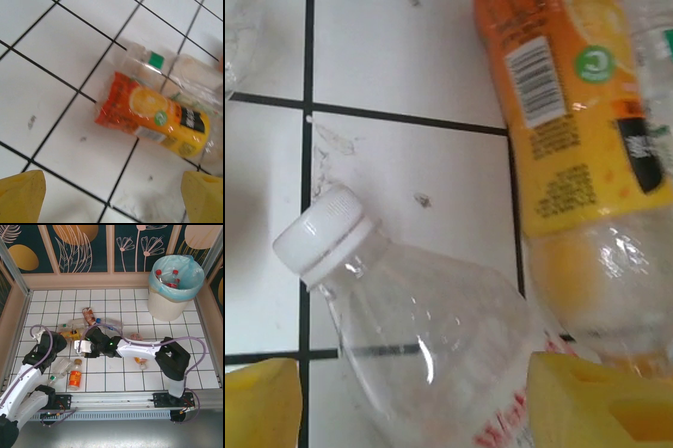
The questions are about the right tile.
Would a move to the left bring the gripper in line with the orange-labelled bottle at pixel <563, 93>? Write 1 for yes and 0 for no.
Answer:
0
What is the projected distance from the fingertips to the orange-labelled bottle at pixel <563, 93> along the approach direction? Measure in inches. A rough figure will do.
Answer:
5
